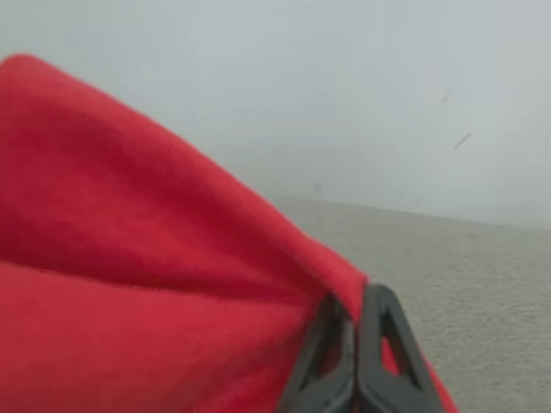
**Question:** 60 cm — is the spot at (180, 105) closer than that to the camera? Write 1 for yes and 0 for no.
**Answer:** 1

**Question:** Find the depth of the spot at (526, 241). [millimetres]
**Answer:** approximately 360 mm

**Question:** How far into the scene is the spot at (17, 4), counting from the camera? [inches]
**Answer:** approximately 15.9 in

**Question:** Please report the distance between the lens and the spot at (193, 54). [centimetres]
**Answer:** approximately 44.8 cm

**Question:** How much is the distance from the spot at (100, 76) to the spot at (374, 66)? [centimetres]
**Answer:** approximately 21.3 cm

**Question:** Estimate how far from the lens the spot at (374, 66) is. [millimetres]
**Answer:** approximately 481 mm

